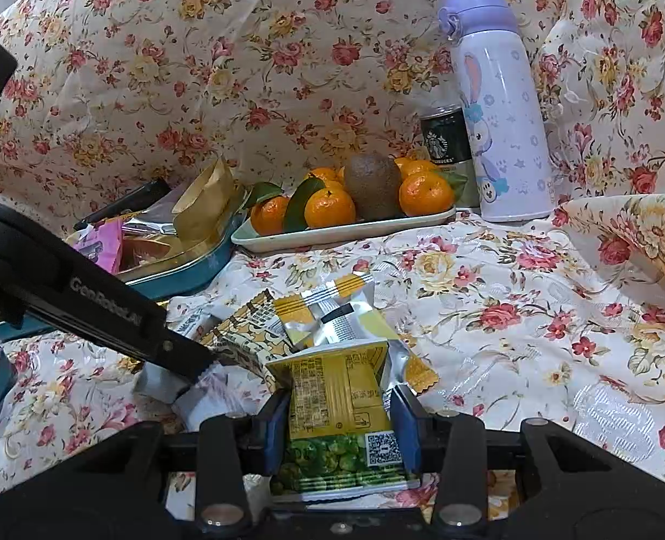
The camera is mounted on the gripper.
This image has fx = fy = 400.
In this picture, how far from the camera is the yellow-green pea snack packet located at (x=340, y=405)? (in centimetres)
12.9
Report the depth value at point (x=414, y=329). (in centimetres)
20.7
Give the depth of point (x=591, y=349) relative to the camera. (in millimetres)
153
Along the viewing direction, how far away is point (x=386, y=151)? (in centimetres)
42.1
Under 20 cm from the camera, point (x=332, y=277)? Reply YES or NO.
NO.
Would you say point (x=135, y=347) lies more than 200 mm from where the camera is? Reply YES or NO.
NO.
